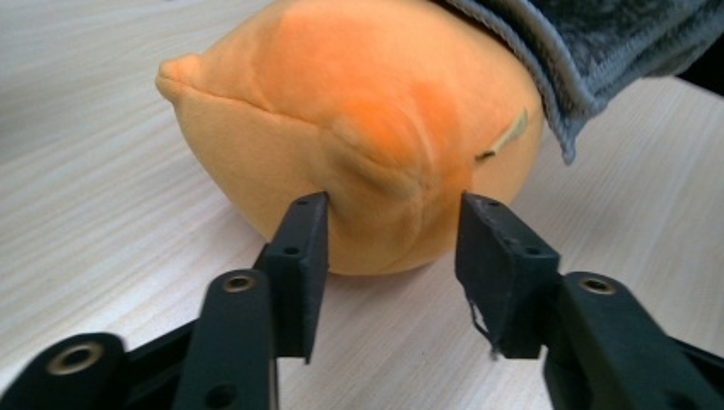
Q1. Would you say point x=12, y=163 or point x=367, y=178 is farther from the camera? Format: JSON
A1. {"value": "point x=12, y=163"}

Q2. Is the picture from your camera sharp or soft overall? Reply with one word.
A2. Soft

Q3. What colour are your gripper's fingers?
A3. Black, or very dark grey.

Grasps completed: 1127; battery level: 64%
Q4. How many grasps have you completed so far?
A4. I have completed 1127 grasps.

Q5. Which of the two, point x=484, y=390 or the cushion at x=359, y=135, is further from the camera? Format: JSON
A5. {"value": "point x=484, y=390"}

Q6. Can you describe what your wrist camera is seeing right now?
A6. A soft, rounded plush object sits on a pale surface with a wood-grain look, right between the two dark fingers of my gripper. A piece of fuzzy fabric with a stitched edge hangs over it at the upper right.

